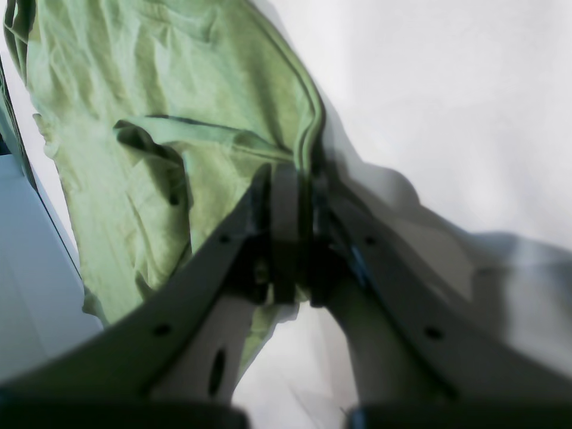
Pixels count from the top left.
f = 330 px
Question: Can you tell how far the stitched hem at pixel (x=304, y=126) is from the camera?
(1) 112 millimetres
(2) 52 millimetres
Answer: 1

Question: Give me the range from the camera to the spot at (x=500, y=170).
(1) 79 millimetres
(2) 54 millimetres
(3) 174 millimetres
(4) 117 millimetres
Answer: 1

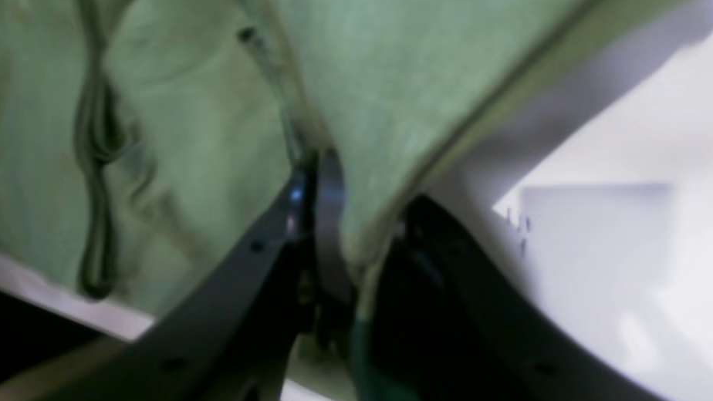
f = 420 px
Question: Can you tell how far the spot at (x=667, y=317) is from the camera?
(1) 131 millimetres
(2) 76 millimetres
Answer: 1

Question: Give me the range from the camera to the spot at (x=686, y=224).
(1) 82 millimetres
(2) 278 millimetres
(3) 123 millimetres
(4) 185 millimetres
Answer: 3

